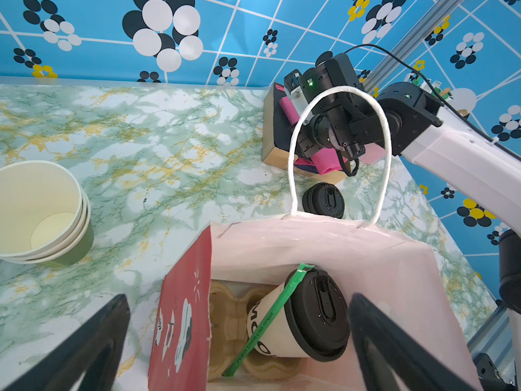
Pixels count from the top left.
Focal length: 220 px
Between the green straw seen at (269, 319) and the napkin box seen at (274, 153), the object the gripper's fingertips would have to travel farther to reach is the napkin box.
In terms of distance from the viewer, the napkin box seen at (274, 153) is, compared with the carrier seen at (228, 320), farther.
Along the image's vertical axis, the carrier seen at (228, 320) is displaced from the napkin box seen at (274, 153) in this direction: down.
